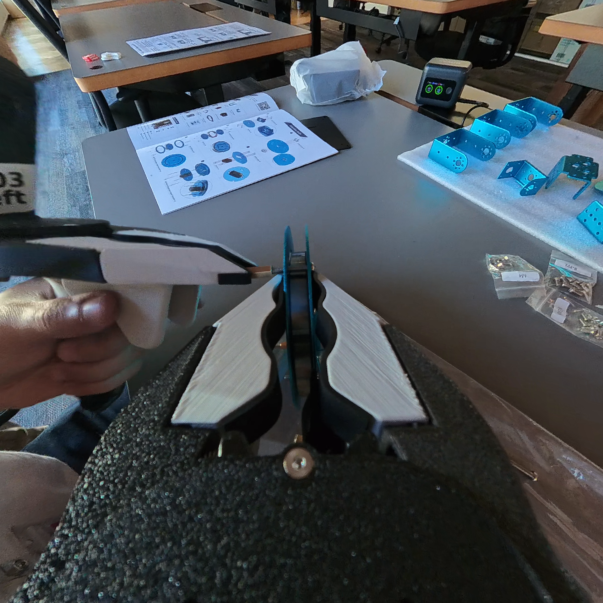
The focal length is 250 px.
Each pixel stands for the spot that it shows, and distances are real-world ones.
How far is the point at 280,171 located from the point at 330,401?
0.39 meters

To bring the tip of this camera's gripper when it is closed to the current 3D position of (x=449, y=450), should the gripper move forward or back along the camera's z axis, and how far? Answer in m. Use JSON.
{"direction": "back", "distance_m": 0.095}

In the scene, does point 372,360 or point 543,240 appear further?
point 543,240

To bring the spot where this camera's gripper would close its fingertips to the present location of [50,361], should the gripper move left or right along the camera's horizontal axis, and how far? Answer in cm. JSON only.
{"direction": "left", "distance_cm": 14.9}

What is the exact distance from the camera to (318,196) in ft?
1.15

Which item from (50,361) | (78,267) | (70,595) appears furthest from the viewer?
(50,361)

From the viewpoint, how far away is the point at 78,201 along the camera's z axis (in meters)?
1.69

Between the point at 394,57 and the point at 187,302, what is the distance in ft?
14.24

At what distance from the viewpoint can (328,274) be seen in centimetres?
27.3

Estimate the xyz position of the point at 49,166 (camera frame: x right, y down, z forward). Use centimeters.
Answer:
(-197.3, -105.7, 197.8)

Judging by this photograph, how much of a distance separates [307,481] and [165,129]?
1.985 ft

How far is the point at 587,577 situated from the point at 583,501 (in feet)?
0.12

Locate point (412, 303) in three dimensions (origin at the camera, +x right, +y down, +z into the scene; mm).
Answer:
(109, 2, 248)

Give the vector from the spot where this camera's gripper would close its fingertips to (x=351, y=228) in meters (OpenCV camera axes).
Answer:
(0.063, -0.074, 0.160)

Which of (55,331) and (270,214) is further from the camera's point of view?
(270,214)

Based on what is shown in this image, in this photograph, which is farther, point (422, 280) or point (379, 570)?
point (422, 280)

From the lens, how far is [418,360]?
8.0cm

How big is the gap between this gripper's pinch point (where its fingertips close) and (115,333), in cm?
11.9

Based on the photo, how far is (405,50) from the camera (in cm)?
131.5

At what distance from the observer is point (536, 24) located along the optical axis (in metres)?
2.75

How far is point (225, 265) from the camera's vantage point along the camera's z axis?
4.93 inches

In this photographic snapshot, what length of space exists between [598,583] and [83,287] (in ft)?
1.05

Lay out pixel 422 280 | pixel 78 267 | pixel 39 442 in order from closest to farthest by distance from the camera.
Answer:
1. pixel 78 267
2. pixel 422 280
3. pixel 39 442

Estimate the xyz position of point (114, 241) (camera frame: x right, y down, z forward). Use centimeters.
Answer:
(-9.2, -3.0, 12.4)

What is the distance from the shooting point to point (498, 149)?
15.34 inches

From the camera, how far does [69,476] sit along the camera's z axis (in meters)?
0.26

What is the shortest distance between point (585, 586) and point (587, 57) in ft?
4.43
